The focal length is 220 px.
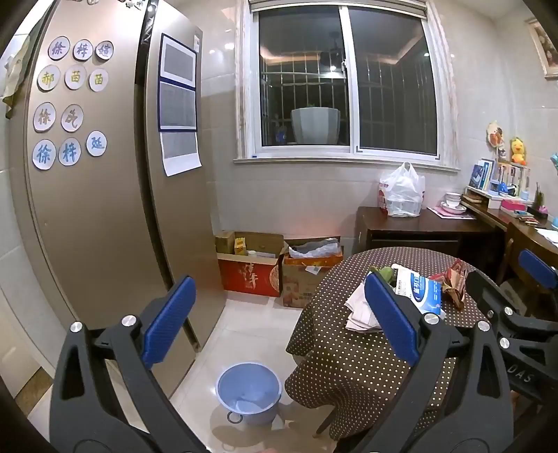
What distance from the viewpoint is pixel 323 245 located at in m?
1.309

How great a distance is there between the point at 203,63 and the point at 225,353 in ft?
6.440

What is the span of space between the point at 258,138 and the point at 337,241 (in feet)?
2.994

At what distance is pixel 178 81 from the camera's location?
0.758 meters

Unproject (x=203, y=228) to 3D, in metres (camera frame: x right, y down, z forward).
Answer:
(-0.422, 0.072, 1.117)

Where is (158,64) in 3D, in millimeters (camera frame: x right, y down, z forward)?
(-489, -600, 594)

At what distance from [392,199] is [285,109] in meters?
0.977

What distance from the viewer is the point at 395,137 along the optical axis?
4.261 feet

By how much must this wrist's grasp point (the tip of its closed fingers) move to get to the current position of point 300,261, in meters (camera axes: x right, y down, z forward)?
(0.118, 0.249, 1.166)

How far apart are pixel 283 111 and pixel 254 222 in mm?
862

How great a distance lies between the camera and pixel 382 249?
66.9 cm

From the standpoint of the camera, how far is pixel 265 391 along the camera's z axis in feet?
2.355

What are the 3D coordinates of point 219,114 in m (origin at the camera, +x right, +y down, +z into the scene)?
(-0.441, -0.721, 1.379)

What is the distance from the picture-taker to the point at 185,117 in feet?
2.842

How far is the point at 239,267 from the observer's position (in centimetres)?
144.5

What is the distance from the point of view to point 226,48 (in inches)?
47.16

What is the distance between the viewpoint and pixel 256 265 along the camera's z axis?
4.659 feet

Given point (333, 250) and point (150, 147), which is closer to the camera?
point (150, 147)

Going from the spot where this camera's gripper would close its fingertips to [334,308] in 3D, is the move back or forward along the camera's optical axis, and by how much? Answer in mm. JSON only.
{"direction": "forward", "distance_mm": 304}

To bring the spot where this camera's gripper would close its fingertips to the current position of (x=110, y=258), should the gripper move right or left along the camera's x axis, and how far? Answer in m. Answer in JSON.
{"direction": "left", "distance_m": 0.533}

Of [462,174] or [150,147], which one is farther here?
[462,174]

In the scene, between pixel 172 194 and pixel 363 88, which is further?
pixel 363 88

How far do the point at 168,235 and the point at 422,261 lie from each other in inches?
37.56

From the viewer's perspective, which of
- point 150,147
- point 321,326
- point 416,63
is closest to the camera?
point 321,326

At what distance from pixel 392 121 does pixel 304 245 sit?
107.1 cm

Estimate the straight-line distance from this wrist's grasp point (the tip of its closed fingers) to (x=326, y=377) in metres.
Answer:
0.317

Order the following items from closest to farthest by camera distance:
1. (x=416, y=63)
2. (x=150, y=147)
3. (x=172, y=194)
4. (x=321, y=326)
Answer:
(x=321, y=326)
(x=150, y=147)
(x=172, y=194)
(x=416, y=63)
